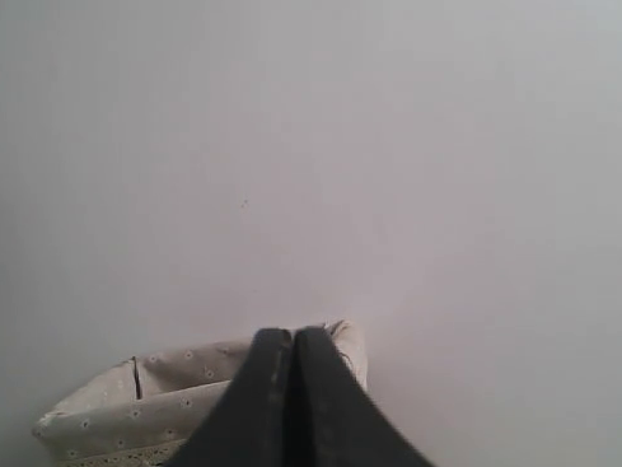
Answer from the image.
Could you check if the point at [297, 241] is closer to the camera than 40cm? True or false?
false

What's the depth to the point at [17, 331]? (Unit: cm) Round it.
79cm

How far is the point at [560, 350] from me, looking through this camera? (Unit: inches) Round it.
30in

